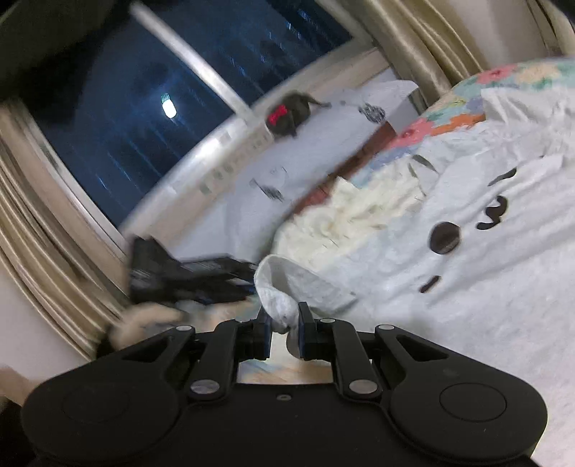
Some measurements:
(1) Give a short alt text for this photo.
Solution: Gripper holding pale fabric over a bed
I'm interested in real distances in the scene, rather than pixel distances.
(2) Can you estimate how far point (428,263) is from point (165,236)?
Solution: 92.7 centimeters
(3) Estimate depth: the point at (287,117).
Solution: 69.3 centimeters
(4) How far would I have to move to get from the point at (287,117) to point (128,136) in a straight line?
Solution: 68.6 centimeters
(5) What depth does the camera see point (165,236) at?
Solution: 96.2 centimeters
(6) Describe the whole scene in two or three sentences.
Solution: A tilted view shows a bed or similar soft surface covered in pale, rumpled fabric, with a few small dark items lying on it and a colorful patterned cloth further back. Behind it are a dark window and light curtains. A black gripper holding a bit of pale fabric fills the bottom of the view, and another dark device is blurred on the left.
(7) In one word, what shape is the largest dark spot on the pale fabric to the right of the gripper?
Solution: Round
